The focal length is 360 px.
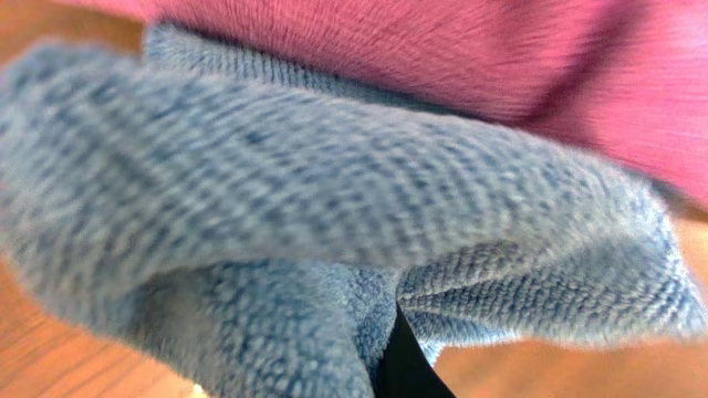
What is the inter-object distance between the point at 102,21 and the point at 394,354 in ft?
0.446

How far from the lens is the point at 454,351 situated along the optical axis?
0.147 m

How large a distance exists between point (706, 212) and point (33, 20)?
10.17 inches

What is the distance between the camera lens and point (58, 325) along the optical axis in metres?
0.133

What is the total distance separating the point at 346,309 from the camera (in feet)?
0.215

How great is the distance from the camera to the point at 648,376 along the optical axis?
0.515 feet

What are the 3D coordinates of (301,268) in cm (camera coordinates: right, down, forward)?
(-0.9, 1.3, 6.5)

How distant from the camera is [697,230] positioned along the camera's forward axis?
0.483 feet

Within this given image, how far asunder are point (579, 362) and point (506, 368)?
3.3cm

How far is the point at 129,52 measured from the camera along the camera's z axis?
0.120 m

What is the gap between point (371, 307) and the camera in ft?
0.227

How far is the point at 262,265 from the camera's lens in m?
0.063

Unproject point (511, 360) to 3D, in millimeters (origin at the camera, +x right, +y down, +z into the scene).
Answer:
(68, 69, 150)

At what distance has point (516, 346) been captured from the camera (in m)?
0.149

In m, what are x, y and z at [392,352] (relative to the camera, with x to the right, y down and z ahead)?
(0.008, 0.028, 0.066)

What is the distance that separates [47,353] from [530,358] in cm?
19.2

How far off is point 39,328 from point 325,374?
138mm
